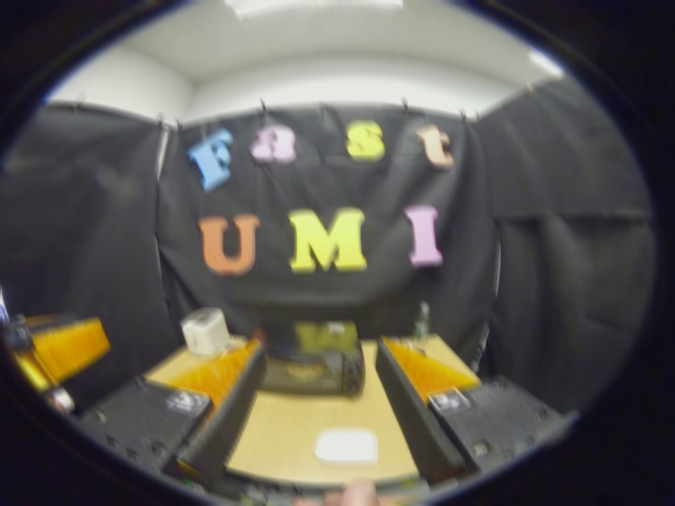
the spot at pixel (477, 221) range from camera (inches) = 43
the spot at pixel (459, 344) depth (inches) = 42
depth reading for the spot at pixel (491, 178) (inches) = 42
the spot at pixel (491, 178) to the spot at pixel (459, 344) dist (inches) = 44
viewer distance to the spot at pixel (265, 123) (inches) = 40
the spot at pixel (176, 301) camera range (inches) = 36
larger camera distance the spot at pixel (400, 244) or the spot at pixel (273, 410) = spot at pixel (400, 244)
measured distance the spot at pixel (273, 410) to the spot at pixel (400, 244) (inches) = 37
